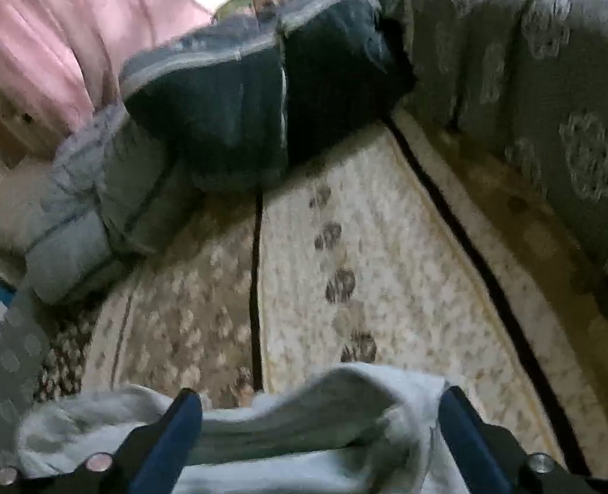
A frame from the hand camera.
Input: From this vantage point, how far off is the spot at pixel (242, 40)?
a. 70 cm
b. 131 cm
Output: a
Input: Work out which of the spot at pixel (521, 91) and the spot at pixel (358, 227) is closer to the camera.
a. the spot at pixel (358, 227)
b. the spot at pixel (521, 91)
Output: b
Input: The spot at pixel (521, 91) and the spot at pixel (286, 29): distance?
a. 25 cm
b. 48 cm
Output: b
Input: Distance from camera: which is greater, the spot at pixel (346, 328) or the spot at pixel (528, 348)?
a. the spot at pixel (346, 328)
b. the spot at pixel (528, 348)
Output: a
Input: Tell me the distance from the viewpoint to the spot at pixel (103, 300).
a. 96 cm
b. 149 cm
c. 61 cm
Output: a
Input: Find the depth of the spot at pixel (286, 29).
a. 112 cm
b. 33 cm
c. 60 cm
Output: c
